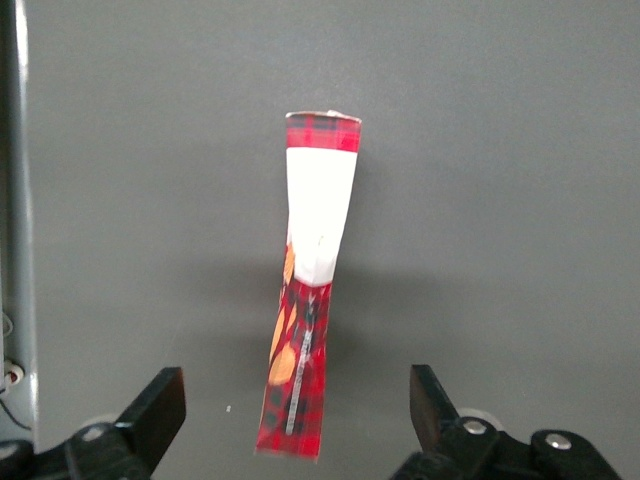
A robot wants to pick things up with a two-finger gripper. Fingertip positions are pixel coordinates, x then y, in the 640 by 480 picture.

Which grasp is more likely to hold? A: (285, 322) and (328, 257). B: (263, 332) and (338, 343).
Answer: B

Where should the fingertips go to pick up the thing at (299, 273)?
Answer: [[266, 285], [346, 295]]

